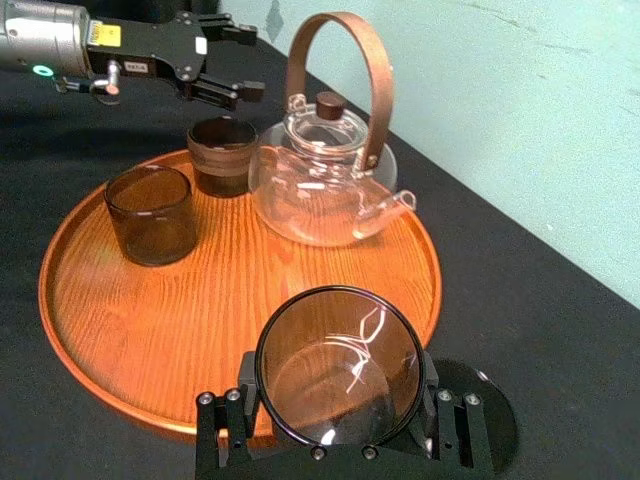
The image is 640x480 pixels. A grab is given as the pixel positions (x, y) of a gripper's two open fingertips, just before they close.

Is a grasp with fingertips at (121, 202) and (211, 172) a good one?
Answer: No

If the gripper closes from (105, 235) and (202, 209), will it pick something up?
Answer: Yes

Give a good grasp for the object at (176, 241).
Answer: [[97, 226], [206, 209]]

